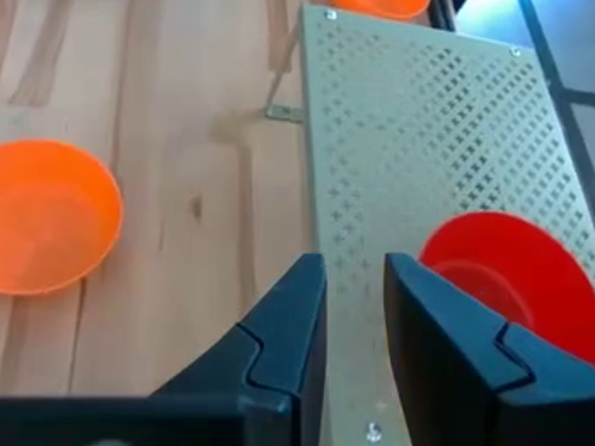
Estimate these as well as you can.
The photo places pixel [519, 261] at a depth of 339mm.
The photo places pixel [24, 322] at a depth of 400mm.
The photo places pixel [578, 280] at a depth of 325mm.
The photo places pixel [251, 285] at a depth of 461mm.
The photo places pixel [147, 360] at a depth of 412mm.
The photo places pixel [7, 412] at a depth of 36mm.
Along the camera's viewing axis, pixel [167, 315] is 431mm out.
